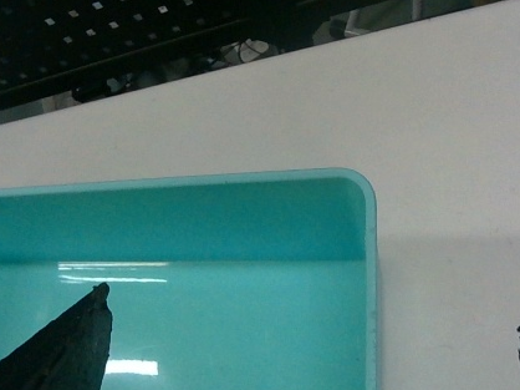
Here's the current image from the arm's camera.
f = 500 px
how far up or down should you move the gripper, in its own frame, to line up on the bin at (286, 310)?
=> 13 cm down
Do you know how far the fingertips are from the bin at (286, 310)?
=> 18 cm
